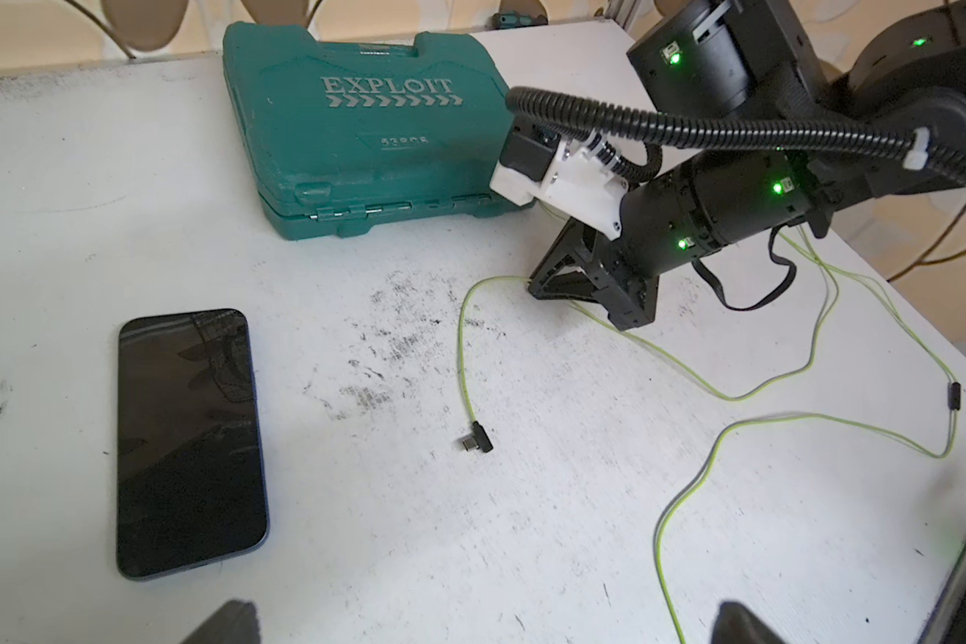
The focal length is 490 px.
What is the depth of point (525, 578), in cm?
30.1
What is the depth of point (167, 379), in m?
0.293
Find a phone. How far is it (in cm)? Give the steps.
Pixel: (191, 492)
Edges: (169, 315), (195, 565)
Span in the image = √((195 - 169)² + (565 - 315)²) = 251 px
Actual span ≈ 14.5 cm
Distance = focal length × actual span / span in the image = 490 × 14.5 / 251 = 28.3 cm
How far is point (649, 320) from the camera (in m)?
0.352
